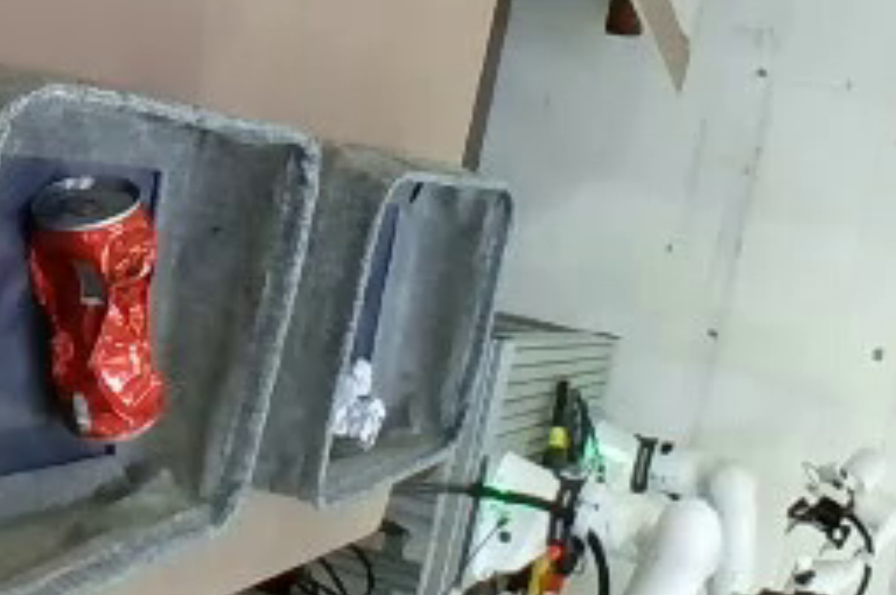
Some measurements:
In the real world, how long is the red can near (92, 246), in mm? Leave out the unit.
127
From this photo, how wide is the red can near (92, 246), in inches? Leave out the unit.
1.9
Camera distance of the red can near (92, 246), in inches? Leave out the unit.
21.8
